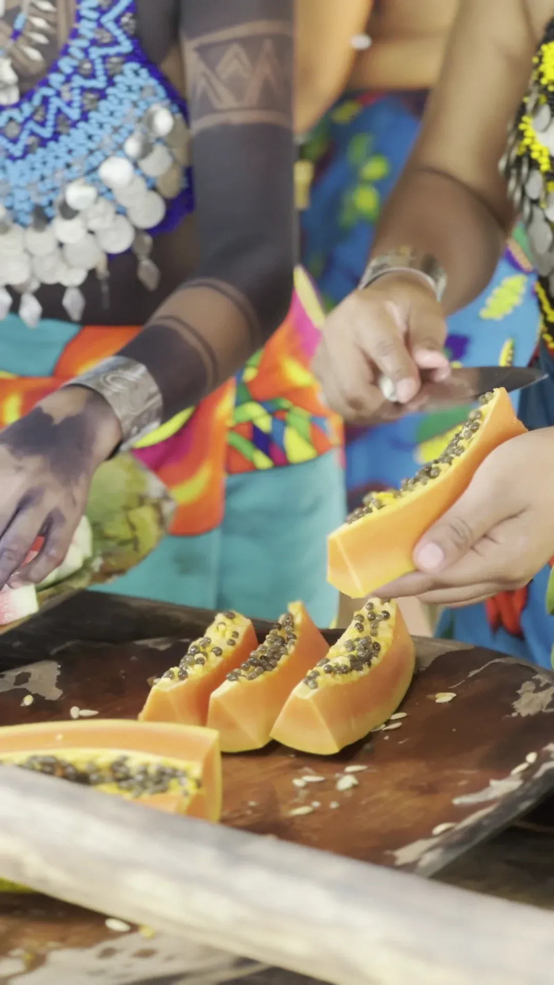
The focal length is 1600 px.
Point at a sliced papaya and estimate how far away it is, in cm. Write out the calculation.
Location: (414, 504)
Endpoints: (335, 586), (511, 403)
Apparent span = √((511 - 335)² + (586 - 403)²) = 254 px
Physical span ≈ 16.8 cm
Depth = focal length × physical span / apparent span = 1600 × 16.8 / 254 = 105.8 cm
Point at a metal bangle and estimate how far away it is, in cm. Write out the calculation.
Location: (126, 396)
Endpoints: (100, 362), (154, 430)
Apparent span = √((154 - 100)² + (430 - 362)²) = 87 px
Physical span ≈ 6.7 cm
Depth = focal length × physical span / apparent span = 1600 × 6.7 / 87 = 123.2 cm
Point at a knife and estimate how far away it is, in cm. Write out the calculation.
Location: (456, 388)
Endpoints: (377, 408), (541, 370)
Apparent span = √((541 - 377)² + (408 - 370)²) = 168 px
Physical span ≈ 12.5 cm
Depth = focal length × physical span / apparent span = 1600 × 12.5 / 168 = 119.0 cm
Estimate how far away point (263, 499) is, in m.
1.46
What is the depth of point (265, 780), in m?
1.04
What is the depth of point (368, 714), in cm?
107.4
